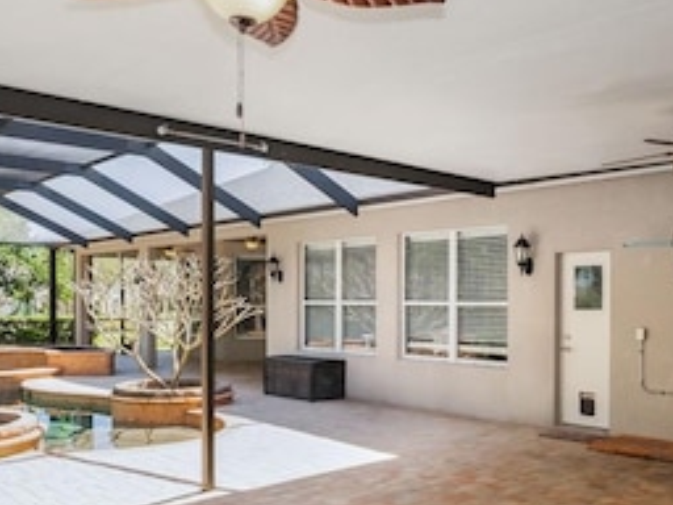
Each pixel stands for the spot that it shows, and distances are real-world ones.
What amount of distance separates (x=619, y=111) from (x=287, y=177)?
5592mm

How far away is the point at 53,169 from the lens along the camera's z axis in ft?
39.4

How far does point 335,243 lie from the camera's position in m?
11.0

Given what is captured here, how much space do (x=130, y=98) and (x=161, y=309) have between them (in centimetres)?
492

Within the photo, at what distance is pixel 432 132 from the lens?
618 centimetres

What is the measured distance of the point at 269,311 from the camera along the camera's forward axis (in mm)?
11983

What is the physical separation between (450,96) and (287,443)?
13.2 feet

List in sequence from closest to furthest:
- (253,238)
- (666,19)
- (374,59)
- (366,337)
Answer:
1. (666,19)
2. (374,59)
3. (366,337)
4. (253,238)

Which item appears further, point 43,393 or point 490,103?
point 43,393

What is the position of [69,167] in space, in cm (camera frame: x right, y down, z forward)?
(-425, -131, 1176)

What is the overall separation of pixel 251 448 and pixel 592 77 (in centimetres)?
465

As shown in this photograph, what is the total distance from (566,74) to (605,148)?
7.60 ft

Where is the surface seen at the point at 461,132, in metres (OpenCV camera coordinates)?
(1.07, -0.98, 6.17)

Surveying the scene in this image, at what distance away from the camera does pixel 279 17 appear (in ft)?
9.35

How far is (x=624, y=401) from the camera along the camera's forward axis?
7.50 metres

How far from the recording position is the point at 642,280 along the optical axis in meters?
7.43

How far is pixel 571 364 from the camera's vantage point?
319 inches

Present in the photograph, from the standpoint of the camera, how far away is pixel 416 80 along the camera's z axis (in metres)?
4.76

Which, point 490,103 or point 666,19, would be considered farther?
point 490,103

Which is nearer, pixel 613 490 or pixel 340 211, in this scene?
pixel 613 490

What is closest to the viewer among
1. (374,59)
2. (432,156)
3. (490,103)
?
(374,59)

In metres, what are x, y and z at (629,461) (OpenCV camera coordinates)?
(2.75, 1.97, 6.46)

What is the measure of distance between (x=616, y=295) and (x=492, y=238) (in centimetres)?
185
